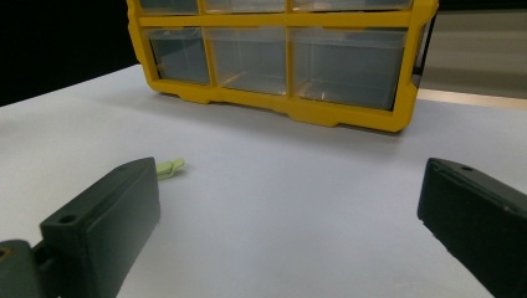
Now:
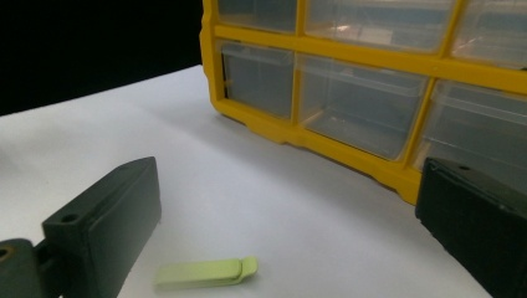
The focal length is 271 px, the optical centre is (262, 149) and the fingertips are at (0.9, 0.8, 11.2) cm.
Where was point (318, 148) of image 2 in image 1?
[233, 99]
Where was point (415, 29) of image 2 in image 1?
out of view
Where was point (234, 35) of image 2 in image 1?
[155, 23]
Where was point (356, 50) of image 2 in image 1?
[239, 17]
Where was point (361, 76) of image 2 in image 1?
[245, 35]
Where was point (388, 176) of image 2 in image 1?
[281, 105]
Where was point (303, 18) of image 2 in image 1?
[202, 0]
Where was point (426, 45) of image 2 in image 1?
[278, 6]
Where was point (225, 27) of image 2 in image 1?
[148, 18]
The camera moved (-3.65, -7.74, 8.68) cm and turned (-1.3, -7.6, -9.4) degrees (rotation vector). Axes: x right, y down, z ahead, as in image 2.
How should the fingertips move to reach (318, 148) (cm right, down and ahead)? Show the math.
Same point in image 1: (233, 99)
Lens distortion: small
Corrected for the turn = (233, 99) rotated by (1.3, 7.6, 9.4) degrees = (278, 92)
Disparity in y = 92 − 148 = -56 px
Pixels from centre = 92 − 149 = -57 px
Depth = (focal length × move down − pixels from centre × move ahead) ÷ disparity = (271 × (-7.74) − (-57) × 8.68) ÷ (-56) = (-2097.54 − (-494.76)) ÷ (-56) = -1602.78 ÷ (-56) = 28.6 cm
Right of the camera = (x − centre x) × depth ÷ focal length = (318 − 262) × 28.6 ÷ 271 = 5.9 cm
Down from the camera = (y − centre y) × depth ÷ focal length = (148 − 149) × 28.6 ÷ 271 = -0.1 cm
From the fingertips = (right, down, depth) − fingertips = (5.9, -0.1, 28.6) − (0.9, 0.8, 11.2) = (5.0, -0.9, 17.4) cm
Is that point where the fingertips would close? no
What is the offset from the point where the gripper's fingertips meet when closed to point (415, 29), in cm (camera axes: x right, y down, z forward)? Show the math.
Same point in image 1: out of view, so can't triangulate
Depth by eye ≈ 19.1 cm
Right of the camera ≈ 10.9 cm
Down from the camera ≈ -8.6 cm
From the fingertips = (right, down, depth) − fingertips = (10.9, -8.6, 19.1) − (0.9, 0.8, 11.2) = (10.0, -9.4, 7.9) cm
Is that point where the fingertips would close? no
